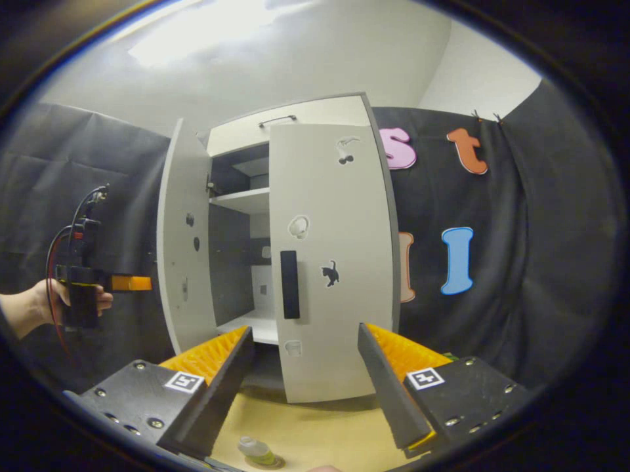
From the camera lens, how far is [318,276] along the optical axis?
373 millimetres

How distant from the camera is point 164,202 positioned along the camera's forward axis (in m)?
0.35

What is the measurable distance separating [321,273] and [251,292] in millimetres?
516

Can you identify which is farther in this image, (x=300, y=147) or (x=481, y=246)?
(x=481, y=246)

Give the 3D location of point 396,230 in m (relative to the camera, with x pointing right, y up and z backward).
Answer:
(0.170, 0.014, -0.413)

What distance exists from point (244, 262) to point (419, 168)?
827 mm

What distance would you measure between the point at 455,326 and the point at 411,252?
0.46 m

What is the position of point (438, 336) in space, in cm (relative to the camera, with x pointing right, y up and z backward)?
(55.4, -49.5, -70.9)

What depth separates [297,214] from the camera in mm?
380

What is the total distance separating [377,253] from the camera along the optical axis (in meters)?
0.40

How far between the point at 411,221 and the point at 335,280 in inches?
21.54

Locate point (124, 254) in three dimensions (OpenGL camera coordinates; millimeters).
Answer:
(-867, -87, -660)

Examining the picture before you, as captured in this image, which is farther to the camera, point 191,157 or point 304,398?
point 191,157

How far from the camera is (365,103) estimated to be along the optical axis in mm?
480

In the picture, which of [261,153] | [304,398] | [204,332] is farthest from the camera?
[261,153]

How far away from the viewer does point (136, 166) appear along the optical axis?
0.65 metres

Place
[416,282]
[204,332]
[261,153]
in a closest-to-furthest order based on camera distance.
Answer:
[204,332] → [261,153] → [416,282]

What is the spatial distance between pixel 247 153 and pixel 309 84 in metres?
1.60

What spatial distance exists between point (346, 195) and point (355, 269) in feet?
0.53

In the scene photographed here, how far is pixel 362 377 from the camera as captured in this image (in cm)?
34.7

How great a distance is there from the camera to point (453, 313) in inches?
27.67

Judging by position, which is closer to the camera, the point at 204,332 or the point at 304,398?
the point at 304,398

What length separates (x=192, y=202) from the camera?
46.7 cm
